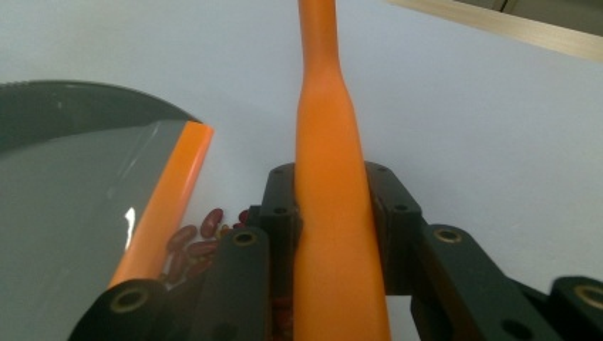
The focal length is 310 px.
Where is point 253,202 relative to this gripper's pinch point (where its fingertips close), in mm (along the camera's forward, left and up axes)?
(52, 34, -9)

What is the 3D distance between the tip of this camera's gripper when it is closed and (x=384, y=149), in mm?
89

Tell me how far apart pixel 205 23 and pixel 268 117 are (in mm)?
149

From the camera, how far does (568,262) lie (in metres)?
0.144

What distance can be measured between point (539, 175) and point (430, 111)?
74 mm

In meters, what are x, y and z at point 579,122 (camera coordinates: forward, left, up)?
(0.203, -0.185, 0.032)

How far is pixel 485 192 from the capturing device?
0.552 feet

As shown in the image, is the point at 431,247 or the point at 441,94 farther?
the point at 441,94

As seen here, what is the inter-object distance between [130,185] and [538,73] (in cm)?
30.0

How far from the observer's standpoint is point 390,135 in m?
0.196

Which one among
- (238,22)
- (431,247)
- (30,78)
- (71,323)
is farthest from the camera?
(238,22)

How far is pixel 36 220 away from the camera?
15.8cm

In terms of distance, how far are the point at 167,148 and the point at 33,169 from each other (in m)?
0.075

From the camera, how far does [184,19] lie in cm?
29.6

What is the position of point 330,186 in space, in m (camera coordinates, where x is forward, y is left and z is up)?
(0.090, -0.009, -0.005)

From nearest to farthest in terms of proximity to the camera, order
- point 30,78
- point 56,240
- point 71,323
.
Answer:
1. point 71,323
2. point 56,240
3. point 30,78

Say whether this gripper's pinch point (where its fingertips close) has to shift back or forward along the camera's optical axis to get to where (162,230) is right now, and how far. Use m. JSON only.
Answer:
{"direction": "forward", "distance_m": 0.041}

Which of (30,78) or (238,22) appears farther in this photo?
(238,22)

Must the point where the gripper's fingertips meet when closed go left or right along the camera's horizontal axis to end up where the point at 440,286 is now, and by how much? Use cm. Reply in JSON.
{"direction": "right", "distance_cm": 1.8}

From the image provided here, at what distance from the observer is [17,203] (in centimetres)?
16.5

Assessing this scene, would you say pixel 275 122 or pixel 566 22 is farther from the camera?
pixel 566 22

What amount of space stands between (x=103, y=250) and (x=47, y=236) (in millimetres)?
32

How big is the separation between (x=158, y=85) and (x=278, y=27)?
12.2cm

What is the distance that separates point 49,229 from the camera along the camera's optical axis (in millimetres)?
155

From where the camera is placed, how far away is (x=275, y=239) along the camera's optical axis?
79 millimetres

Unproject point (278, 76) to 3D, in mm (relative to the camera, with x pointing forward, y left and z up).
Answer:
(237, 17, 73)

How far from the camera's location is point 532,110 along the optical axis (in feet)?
0.694
